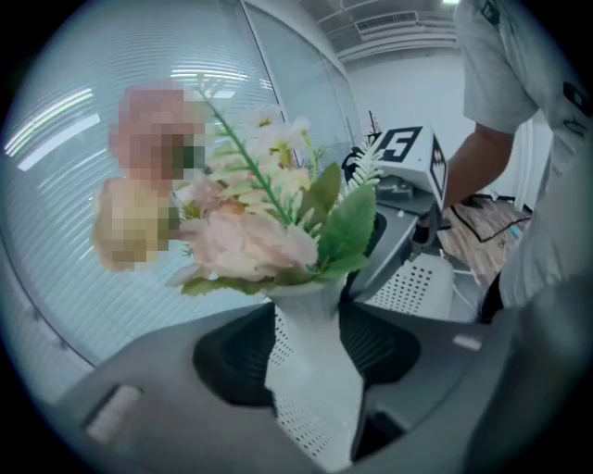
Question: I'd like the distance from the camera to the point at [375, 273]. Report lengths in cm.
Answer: about 10.4 centimetres

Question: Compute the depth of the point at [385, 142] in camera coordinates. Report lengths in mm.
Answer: about 133 millimetres

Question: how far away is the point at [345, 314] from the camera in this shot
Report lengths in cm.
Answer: about 8.6 centimetres

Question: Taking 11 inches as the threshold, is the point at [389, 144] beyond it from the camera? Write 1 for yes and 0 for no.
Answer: 0

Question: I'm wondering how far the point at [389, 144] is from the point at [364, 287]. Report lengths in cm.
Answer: about 15.4 centimetres

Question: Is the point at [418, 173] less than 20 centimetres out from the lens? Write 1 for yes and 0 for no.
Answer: 1

